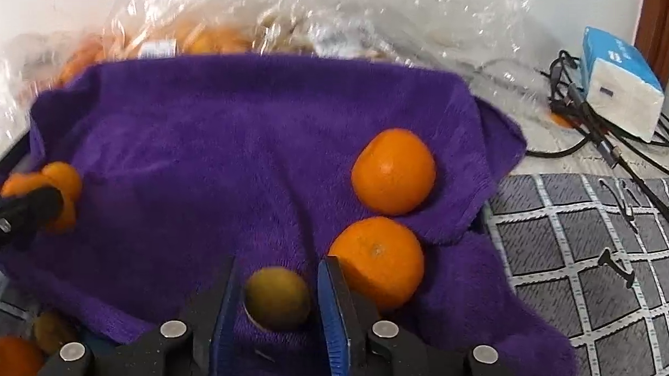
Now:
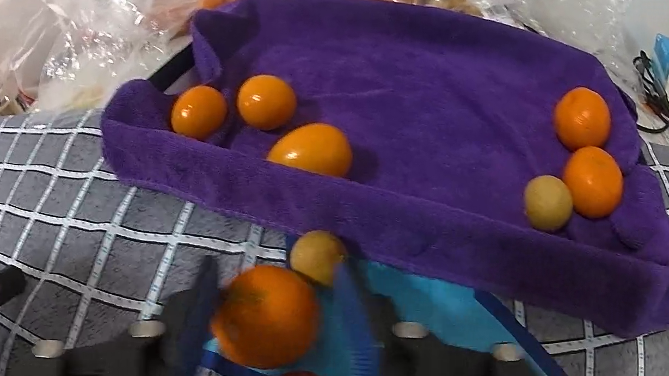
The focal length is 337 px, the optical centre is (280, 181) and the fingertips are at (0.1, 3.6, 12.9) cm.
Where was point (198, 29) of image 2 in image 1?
[32, 114]
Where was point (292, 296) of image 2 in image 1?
[14, 361]
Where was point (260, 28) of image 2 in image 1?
[99, 98]
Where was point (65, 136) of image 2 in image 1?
out of view
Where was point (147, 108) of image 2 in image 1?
out of view
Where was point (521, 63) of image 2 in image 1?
[352, 101]
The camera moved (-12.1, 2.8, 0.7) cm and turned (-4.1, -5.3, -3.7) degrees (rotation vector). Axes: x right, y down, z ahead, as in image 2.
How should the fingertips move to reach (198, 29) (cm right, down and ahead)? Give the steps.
In image 1: (32, 114)
Lens distortion: too large to triangulate
Depth by eye ≈ 23.2 cm
Right of the camera ≈ -6.2 cm
Down from the camera ≈ -11.5 cm
Offset = (right, down, depth) - fingertips = (-6.2, -11.5, 23.2) - (0.1, 3.6, 12.9) = (-6.3, -15.1, 10.3) cm
Is that point where the fingertips would close? no
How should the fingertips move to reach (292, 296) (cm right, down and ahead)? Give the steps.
In image 1: (14, 361)
Lens distortion: too large to triangulate
Depth by eye ≈ 11.0 cm
Right of the camera = (x - centre x) × depth / focal length = (292 - 280) × 11.0 / 337 = 0.4 cm
Down from the camera = (y - centre y) × depth / focal length = (296 - 181) × 11.0 / 337 = 3.8 cm
Offset = (right, down, depth) - fingertips = (0.4, 3.8, 11.0) - (0.1, 3.6, 12.9) = (0.3, 0.2, -1.9) cm
Is that point where the fingertips would close? yes
